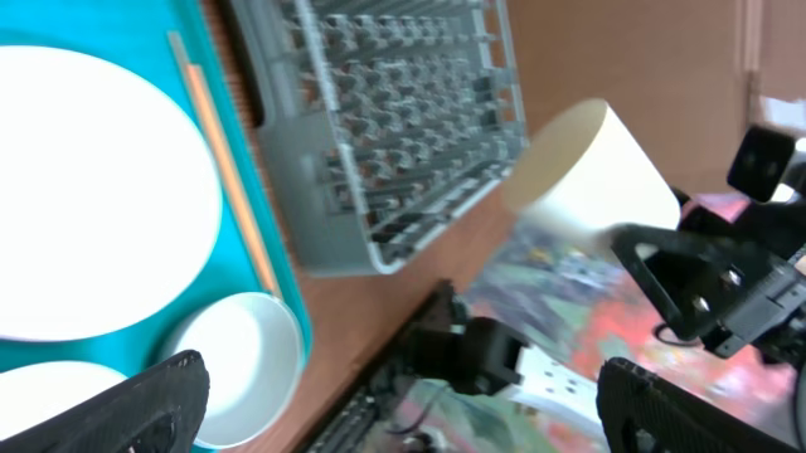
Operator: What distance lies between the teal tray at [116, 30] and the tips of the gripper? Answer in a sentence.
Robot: The teal tray sits 13.8 inches from the gripper's fingertips.
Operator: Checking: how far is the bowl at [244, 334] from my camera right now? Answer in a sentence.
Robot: Along the camera's viewing axis, the bowl at [244, 334] is 14.9 inches out.
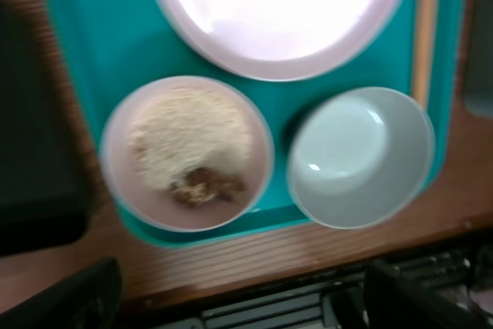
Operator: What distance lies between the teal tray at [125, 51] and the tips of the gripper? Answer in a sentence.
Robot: The teal tray sits 7.9 inches from the gripper's fingertips.
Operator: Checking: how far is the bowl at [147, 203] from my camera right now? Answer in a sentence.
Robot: Along the camera's viewing axis, the bowl at [147, 203] is 9.6 inches out.
